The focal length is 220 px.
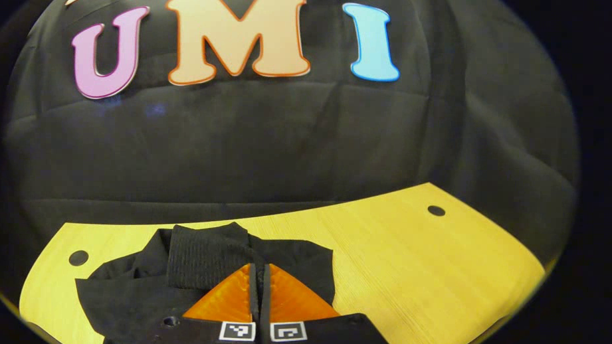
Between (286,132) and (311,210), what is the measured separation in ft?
0.736

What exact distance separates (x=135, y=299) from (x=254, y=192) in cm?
42.8

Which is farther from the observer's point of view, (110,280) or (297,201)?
(297,201)

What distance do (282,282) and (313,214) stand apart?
346 mm

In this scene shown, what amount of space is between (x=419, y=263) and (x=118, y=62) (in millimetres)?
872

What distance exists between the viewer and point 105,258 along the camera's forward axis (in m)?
0.212

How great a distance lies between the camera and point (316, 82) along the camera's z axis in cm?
47.9

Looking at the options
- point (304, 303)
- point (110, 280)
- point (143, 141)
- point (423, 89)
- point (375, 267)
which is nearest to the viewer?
point (304, 303)

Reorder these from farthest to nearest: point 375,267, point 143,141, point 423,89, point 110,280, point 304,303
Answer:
point 423,89
point 143,141
point 375,267
point 110,280
point 304,303

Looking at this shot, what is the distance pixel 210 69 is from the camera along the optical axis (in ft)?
1.313

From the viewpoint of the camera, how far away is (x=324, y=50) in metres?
0.452

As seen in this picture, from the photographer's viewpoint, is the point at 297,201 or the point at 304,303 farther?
the point at 297,201

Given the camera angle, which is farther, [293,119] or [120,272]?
[293,119]

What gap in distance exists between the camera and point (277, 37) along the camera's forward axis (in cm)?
40.9

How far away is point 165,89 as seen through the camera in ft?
1.270

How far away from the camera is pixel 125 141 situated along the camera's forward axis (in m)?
0.389

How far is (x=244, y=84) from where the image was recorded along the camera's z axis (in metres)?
0.439

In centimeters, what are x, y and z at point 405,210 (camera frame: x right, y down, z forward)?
(25.1, 10.6, 47.8)

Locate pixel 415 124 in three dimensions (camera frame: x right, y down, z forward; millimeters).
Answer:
(329, -151, 545)

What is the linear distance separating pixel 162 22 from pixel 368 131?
641mm

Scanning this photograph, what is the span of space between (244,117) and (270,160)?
14.2 cm

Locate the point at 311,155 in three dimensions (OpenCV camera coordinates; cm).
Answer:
(1.5, -5.0, 54.7)

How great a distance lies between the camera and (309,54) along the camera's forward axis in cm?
45.1
